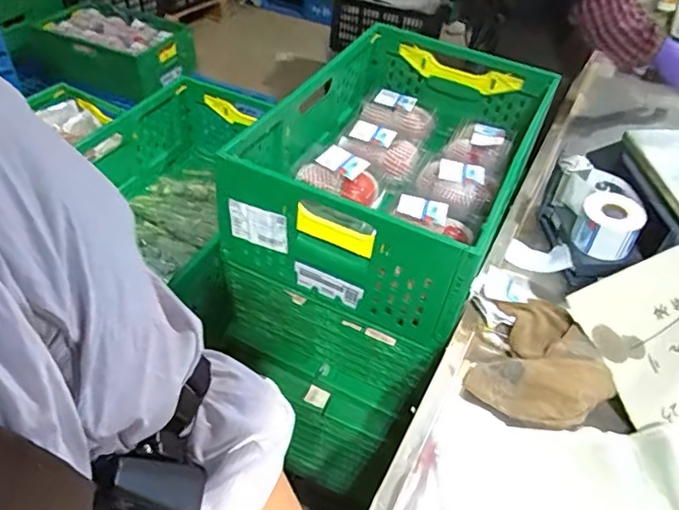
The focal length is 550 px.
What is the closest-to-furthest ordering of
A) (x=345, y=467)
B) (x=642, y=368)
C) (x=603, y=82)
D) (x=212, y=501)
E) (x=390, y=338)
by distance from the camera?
(x=212, y=501), (x=642, y=368), (x=390, y=338), (x=345, y=467), (x=603, y=82)

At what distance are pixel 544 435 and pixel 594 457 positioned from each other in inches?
2.38

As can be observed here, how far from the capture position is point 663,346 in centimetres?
71.5

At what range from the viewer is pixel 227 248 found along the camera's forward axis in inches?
34.43

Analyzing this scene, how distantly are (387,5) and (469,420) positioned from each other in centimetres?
197.9

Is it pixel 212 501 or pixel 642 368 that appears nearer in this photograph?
pixel 212 501

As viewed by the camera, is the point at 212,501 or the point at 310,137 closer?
the point at 212,501

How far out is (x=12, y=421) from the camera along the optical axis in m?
0.197

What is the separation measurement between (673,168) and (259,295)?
695mm

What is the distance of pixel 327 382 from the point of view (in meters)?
0.956

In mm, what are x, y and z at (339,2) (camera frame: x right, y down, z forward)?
(2, -1020, 2280)

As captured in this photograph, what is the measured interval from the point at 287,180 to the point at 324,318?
0.252 metres

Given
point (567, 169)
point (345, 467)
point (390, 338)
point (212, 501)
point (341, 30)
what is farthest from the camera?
point (341, 30)

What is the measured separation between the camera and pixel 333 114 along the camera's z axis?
110.3cm

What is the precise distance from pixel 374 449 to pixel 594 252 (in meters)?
0.485

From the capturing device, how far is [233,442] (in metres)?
0.355

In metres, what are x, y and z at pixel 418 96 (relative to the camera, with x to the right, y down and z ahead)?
(0.171, -0.340, 1.202)

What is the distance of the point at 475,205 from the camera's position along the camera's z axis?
3.131ft

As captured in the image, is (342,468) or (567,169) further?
(342,468)

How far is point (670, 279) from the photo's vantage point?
73.7cm

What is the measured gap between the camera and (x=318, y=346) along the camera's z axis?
0.938m

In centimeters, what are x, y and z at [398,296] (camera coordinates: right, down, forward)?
(8.3, 5.9, 77.3)

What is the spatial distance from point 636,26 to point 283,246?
2.844 feet
